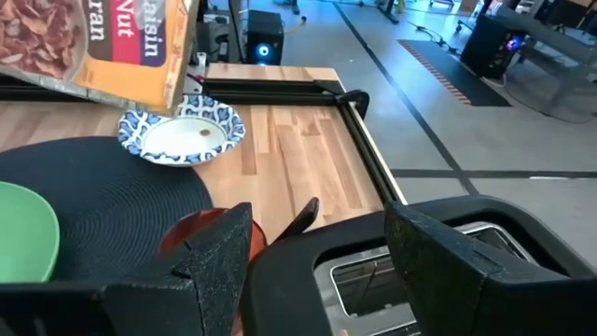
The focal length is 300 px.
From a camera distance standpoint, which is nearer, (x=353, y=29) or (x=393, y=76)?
(x=393, y=76)

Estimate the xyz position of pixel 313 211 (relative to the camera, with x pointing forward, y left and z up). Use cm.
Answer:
(20.2, -1.2, -3.0)

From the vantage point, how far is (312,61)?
9.423ft

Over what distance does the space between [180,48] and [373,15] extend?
448.7 cm

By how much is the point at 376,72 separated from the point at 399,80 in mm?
230

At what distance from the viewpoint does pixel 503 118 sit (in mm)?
2496

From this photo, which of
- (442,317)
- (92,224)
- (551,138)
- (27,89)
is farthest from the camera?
(551,138)

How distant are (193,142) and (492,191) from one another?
1.880 meters

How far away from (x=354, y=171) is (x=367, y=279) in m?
0.314

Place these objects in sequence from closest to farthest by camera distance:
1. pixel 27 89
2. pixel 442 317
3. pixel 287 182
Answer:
pixel 442 317
pixel 287 182
pixel 27 89

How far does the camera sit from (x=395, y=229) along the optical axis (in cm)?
9.6

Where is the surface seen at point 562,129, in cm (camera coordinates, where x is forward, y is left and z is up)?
(248.0, -219.6, 30.3)

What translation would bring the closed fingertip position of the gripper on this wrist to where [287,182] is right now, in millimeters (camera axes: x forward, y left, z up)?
(365, 23, -7)

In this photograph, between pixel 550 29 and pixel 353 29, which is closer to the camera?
pixel 550 29

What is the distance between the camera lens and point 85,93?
0.415 m

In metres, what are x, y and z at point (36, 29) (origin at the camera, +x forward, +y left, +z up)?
(0.386, 0.331, 0.175)

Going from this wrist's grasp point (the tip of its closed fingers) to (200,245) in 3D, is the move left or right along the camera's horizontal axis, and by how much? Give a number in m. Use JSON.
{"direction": "left", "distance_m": 0.034}

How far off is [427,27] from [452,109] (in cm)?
207.8

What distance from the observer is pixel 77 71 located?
40.8 cm

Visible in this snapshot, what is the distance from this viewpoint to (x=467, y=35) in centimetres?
397.2

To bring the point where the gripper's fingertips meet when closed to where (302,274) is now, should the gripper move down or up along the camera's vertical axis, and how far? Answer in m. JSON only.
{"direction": "down", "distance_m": 0.048}

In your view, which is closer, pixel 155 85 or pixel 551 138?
pixel 155 85

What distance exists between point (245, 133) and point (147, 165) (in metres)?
0.174

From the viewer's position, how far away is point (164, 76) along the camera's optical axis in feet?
1.335

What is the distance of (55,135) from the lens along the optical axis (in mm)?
489

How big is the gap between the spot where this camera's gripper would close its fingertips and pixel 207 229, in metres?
0.043

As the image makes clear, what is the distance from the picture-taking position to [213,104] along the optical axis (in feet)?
1.768
